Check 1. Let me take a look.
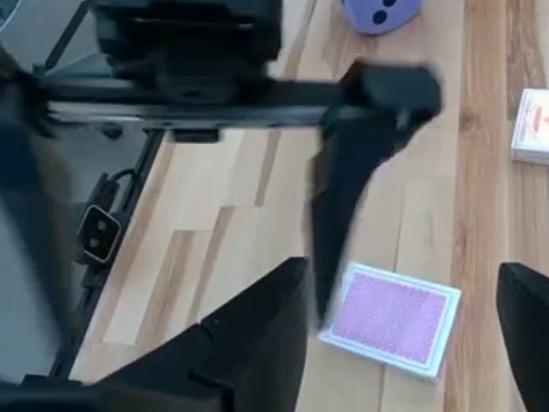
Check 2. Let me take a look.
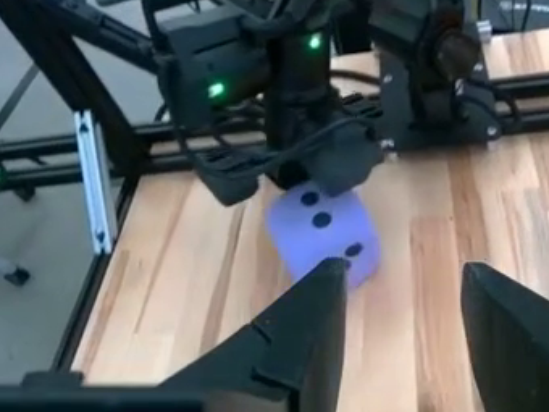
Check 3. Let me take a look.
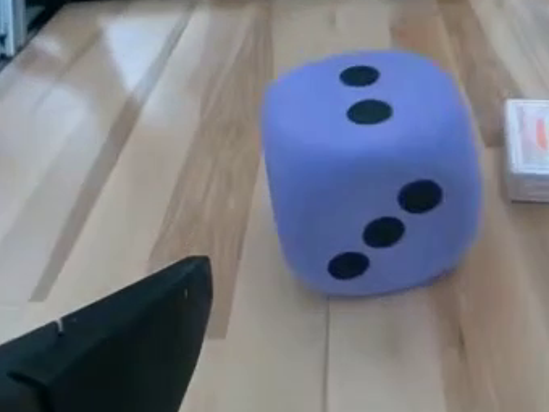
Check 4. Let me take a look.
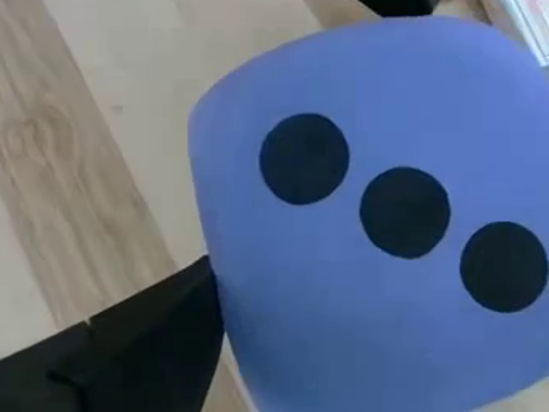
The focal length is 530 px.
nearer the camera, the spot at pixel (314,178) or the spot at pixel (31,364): spot at pixel (31,364)
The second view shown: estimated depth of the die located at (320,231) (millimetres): 455
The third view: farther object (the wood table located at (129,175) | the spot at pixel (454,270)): wood table located at (129,175)
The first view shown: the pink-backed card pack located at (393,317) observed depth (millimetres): 382
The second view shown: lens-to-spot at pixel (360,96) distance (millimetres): 617
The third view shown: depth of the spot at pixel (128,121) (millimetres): 374
